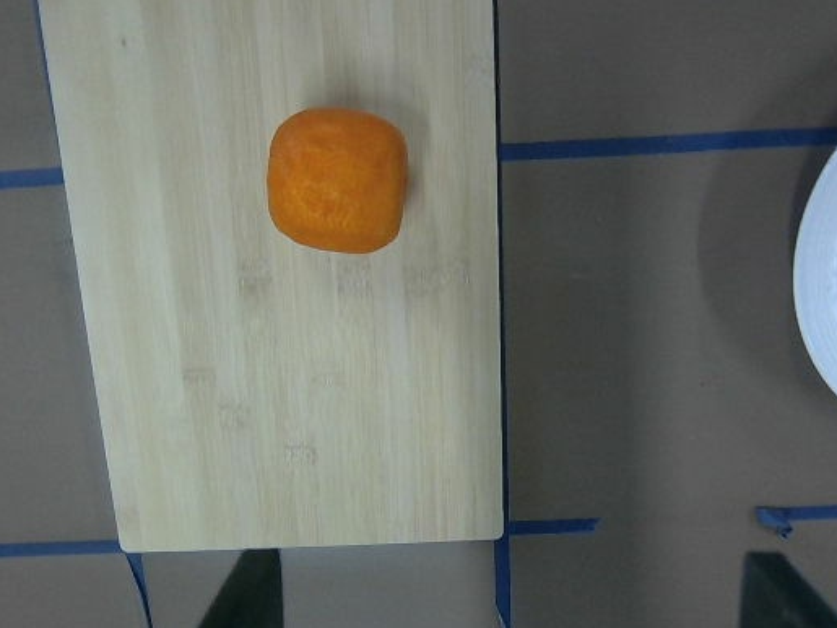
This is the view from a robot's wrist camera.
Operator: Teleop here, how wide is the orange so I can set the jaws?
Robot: 68 millimetres
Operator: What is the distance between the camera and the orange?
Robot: 356 millimetres
